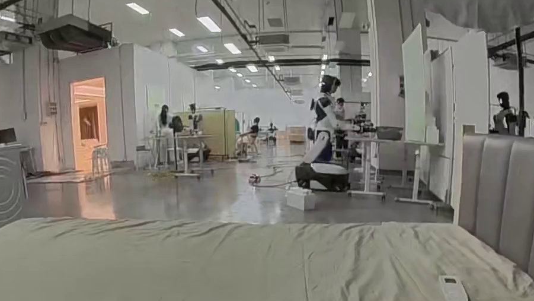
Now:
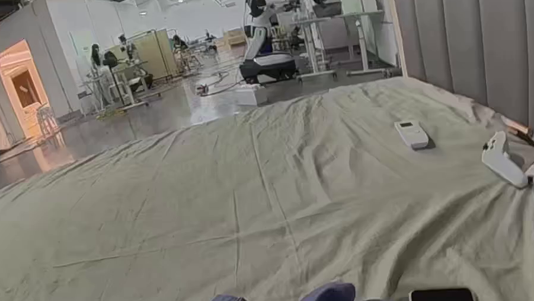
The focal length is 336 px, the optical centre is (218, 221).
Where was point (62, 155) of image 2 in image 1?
[105, 199]
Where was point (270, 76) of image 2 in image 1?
[322, 184]
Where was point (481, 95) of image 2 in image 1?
[523, 261]
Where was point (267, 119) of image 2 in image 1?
[320, 239]
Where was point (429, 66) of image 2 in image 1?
[481, 220]
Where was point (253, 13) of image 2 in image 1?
[318, 115]
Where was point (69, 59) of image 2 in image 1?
[138, 110]
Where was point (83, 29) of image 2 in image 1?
[158, 86]
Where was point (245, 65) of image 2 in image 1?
[301, 167]
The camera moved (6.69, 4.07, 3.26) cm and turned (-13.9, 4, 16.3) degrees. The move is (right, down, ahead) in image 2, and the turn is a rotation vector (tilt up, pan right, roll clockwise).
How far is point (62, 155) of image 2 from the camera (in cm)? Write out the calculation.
Match in image 1: (105, 199)
Lens distortion: too large to triangulate
Estimated depth ≈ 422.1 cm
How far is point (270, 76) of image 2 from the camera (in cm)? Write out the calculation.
Match in image 1: (322, 184)
Lens distortion: too large to triangulate
Estimated depth ≈ 398.4 cm
